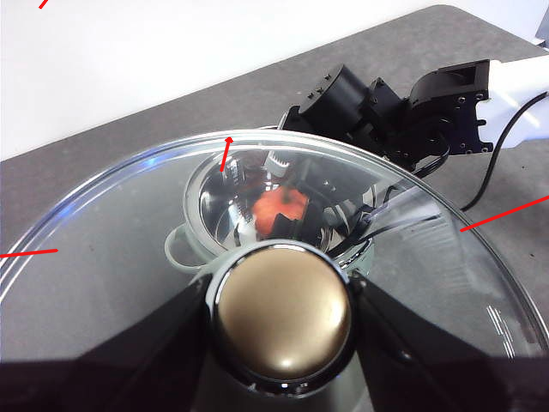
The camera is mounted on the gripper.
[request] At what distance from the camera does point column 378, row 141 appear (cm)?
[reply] ~39.3 centimetres
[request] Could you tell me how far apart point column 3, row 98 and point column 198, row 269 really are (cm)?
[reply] ~67.1 centimetres
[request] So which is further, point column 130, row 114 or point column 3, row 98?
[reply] Point column 130, row 114
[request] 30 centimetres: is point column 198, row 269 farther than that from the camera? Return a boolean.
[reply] False
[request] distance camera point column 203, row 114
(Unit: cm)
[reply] ~81.2 centimetres
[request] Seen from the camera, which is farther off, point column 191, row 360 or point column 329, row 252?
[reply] Point column 329, row 252
